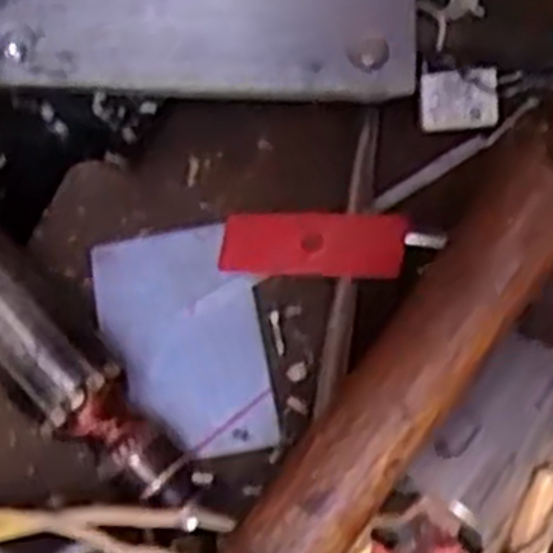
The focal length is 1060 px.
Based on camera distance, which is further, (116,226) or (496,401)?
(116,226)

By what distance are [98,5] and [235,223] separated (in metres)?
0.091

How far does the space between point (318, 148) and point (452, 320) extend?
13.9 centimetres

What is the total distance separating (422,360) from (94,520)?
0.084 meters

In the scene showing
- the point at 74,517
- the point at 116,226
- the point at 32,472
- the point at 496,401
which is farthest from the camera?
the point at 116,226

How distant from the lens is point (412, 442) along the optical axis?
24.6cm

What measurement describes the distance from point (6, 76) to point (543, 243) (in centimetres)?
19.8

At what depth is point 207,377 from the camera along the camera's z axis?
1.066ft

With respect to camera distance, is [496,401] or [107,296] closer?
[496,401]

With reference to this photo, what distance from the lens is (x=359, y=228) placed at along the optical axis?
34.4 cm

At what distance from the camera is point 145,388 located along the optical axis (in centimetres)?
32.1

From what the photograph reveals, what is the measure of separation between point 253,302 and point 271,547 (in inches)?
4.42

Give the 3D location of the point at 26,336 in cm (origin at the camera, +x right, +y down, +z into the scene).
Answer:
(-6.8, 1.7, 28.8)

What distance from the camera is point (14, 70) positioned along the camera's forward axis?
0.361 m

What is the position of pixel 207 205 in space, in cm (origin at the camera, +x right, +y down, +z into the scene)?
(-2.4, -2.4, 36.4)

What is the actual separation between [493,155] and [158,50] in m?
0.120

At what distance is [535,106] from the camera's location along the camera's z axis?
0.381m

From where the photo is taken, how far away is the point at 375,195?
364mm

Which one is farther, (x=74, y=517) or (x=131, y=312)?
(x=131, y=312)

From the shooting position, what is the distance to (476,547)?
255 millimetres

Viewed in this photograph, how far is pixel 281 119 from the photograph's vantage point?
37.4 centimetres

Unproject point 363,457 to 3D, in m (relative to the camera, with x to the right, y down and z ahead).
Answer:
(0.020, 0.042, 0.245)

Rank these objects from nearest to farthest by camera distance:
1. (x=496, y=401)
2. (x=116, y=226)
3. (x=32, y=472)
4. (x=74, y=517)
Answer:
(x=74, y=517) < (x=496, y=401) < (x=32, y=472) < (x=116, y=226)
